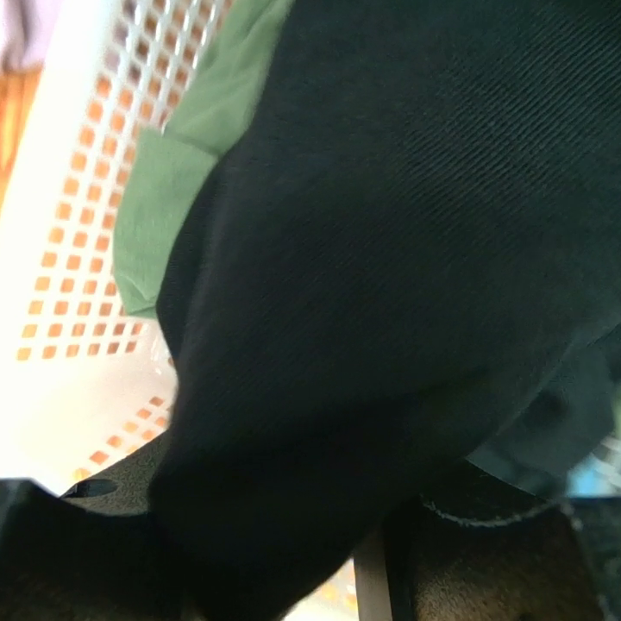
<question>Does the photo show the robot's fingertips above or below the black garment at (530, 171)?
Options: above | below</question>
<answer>below</answer>
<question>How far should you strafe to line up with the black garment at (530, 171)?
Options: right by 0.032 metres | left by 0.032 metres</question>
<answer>right by 0.032 metres</answer>
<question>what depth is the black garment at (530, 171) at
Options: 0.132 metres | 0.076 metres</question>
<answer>0.076 metres</answer>
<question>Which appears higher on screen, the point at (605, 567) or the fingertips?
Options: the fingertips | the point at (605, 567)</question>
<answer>the fingertips</answer>
